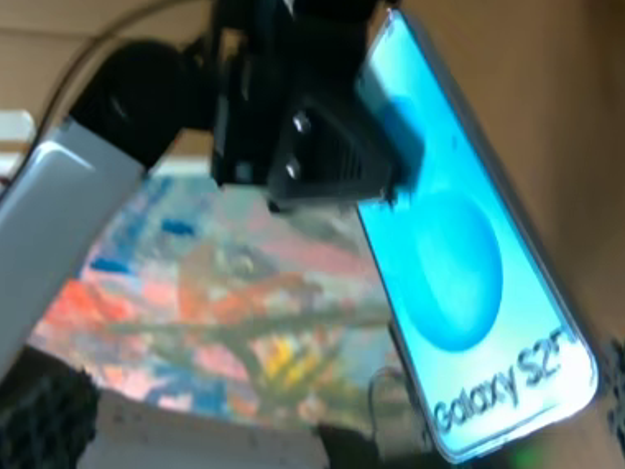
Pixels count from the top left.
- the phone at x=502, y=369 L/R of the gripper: Right
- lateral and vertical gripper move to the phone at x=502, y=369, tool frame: Right by 5 centimetres / down by 3 centimetres
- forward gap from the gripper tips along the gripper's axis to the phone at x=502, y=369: 4 centimetres
